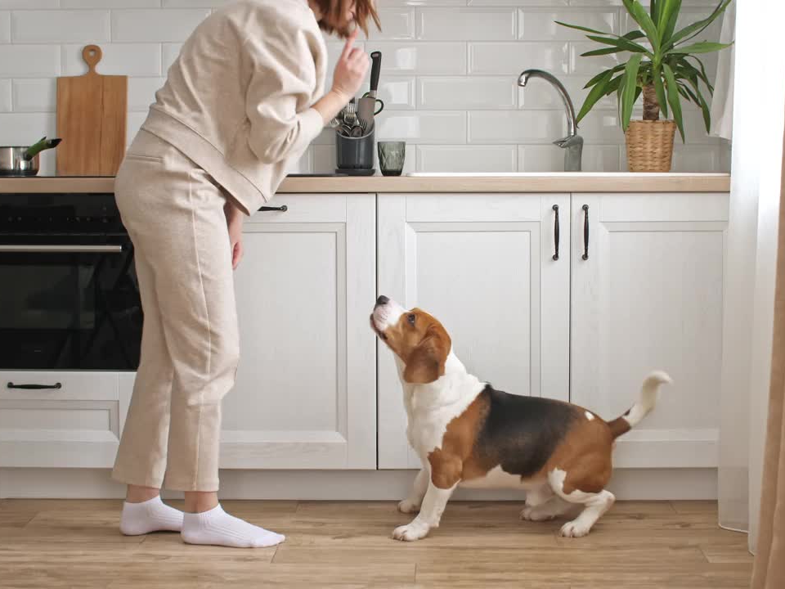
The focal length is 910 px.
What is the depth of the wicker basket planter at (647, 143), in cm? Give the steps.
Endpoints: (650, 120), (650, 172)
True size ≈ 15.7 cm
Apparent size = 172 − 120 = 52 px
Depth = focal length × true size / apparent size = 910 × 15.7 / 52 = 274.8 cm
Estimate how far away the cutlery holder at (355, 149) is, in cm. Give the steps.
Endpoints: (370, 129), (370, 175)
True size ≈ 13.8 cm
Apparent size = 175 − 129 = 46 px
Depth = focal length × true size / apparent size = 910 × 13.8 / 46 = 273.0 cm
